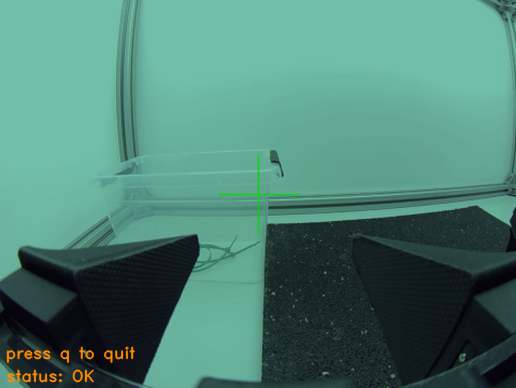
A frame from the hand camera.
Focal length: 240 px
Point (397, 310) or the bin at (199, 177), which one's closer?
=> point (397, 310)
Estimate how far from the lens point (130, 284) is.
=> 6.9 centimeters
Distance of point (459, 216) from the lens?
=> 45.8 centimeters
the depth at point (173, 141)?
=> 60.1 centimeters
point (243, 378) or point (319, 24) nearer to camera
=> point (243, 378)
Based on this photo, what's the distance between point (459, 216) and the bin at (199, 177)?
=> 60.5 centimeters
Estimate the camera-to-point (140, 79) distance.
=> 54.9 centimeters
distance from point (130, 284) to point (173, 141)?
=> 58.5 centimeters
